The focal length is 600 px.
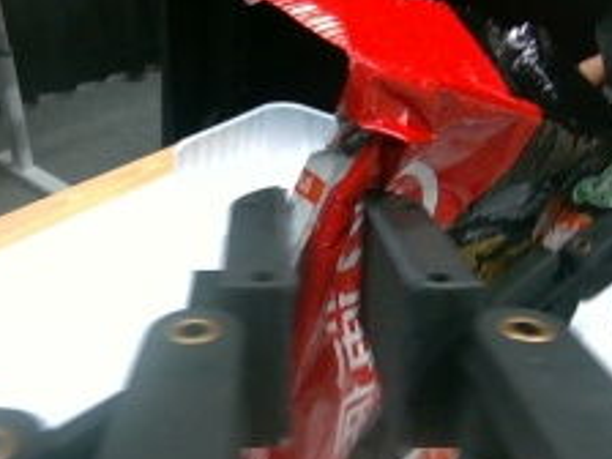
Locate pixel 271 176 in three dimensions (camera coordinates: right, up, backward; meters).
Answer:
(-0.030, 0.045, -0.506)

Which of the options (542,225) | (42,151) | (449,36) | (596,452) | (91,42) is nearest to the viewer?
(596,452)

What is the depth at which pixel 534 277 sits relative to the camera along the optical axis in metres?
0.177

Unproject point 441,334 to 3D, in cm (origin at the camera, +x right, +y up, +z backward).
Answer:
(1.9, -1.5, -8.5)

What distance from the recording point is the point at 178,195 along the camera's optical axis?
1.418ft

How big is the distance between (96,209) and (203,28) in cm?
111.6

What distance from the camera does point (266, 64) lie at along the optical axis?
1440mm

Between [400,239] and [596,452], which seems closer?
[596,452]

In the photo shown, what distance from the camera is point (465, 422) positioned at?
0.083m

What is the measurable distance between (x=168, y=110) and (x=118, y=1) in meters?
1.032

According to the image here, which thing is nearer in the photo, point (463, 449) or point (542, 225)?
point (463, 449)

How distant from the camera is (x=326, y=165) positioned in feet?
0.389

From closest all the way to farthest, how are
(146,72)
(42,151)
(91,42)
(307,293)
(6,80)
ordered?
1. (307,293)
2. (6,80)
3. (42,151)
4. (91,42)
5. (146,72)

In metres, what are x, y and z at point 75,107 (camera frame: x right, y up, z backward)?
(-0.921, 0.482, -2.346)

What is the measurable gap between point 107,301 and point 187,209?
88 mm

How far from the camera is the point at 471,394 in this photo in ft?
0.267

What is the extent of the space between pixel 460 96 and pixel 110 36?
2598 millimetres

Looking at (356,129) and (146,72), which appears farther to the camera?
(146,72)

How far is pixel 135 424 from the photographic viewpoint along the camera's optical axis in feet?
0.197

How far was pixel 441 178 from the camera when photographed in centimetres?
13.4

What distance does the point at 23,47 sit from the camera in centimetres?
218.1

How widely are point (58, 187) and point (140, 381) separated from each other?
1.852 m
